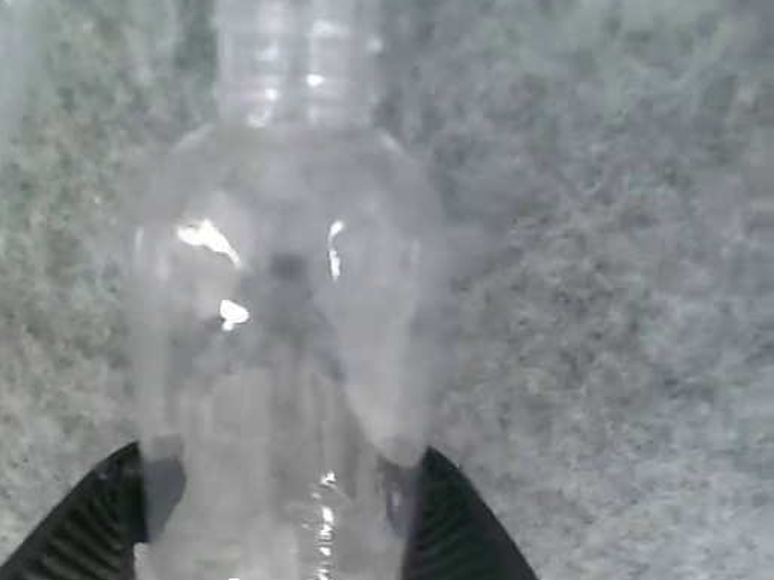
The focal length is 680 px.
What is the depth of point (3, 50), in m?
0.102
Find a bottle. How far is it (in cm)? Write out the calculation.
Location: (291, 264)
Endpoints: (132, 348), (441, 348)
Apparent span = 441 - 132 = 309 px
Real span ≈ 5.2 cm
Distance = focal length × real span / apparent span = 680 × 5.2 / 309 = 11.4 cm
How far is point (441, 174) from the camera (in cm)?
10.4
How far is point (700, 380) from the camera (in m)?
0.118
